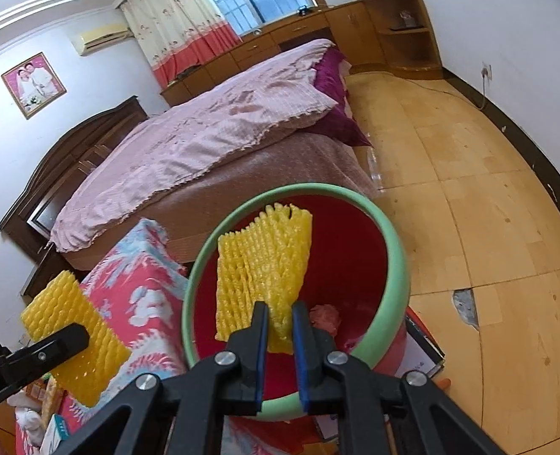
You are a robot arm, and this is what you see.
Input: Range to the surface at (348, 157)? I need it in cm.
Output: 65.0 centimetres.
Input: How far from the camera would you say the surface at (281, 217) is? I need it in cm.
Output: It's roughly 14.6 centimetres from the lens.
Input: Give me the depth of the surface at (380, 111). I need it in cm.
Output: Depth: 150.7 centimetres.
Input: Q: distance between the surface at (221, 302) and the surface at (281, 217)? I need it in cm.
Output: The distance is about 6.8 centimetres.
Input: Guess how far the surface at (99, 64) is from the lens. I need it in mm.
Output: I'd say 2011 millimetres.
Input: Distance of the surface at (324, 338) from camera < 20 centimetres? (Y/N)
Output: Y
